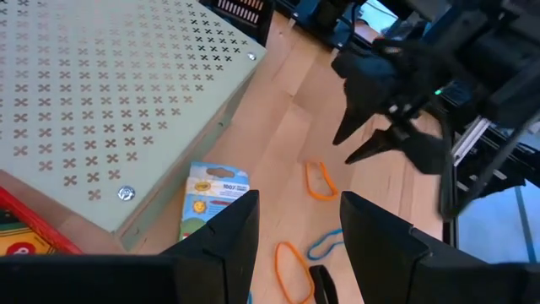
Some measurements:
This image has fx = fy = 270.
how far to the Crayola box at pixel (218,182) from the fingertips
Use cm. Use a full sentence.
The distance from the fingertips to the Crayola box at pixel (218,182) is 21.3 centimetres.
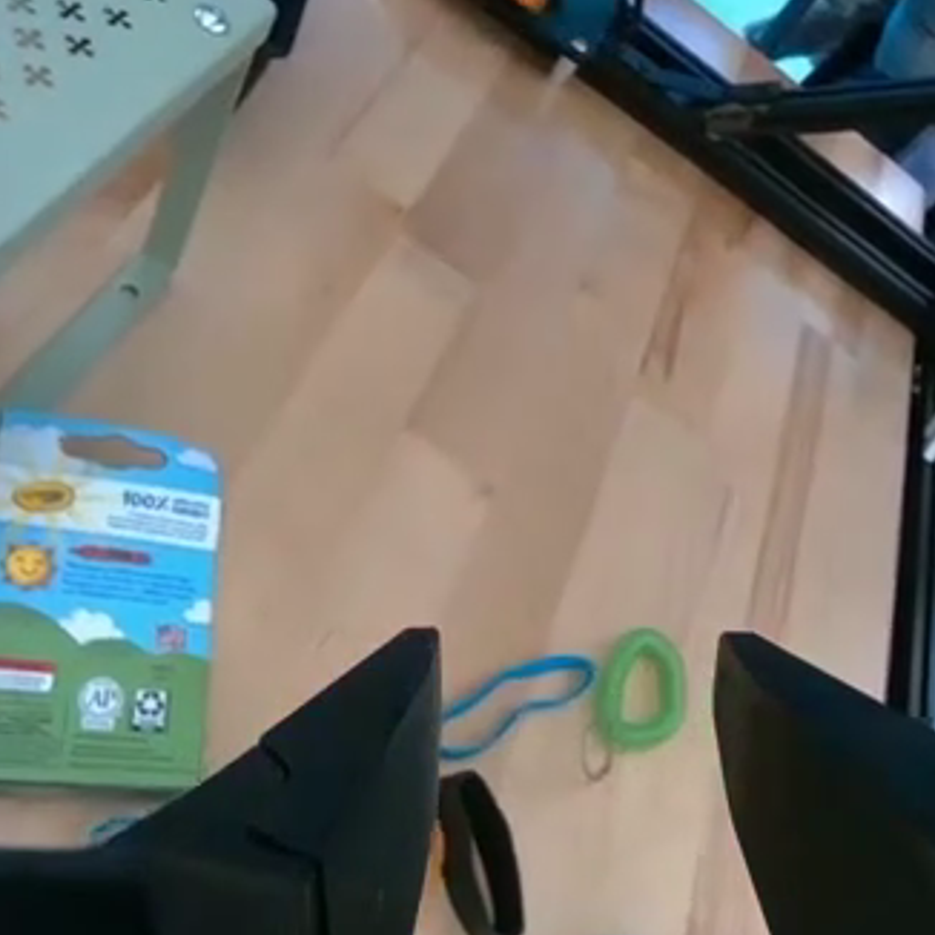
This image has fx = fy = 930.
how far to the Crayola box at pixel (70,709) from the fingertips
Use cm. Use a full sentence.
The distance from the fingertips to the Crayola box at pixel (70,709) is 20.4 centimetres.
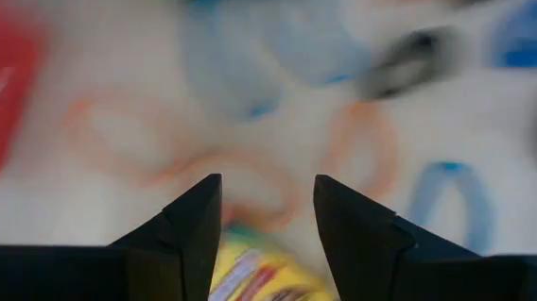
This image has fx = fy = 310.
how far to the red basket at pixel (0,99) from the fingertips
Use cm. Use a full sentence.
The distance from the fingertips to the red basket at pixel (0,99) is 15.8 centimetres.
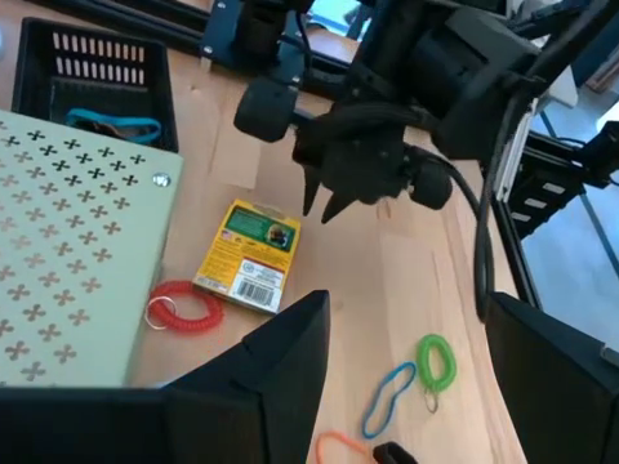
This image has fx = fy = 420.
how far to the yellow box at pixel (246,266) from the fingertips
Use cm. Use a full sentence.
The distance from the fingertips to the yellow box at pixel (246,266) is 27.2 centimetres.
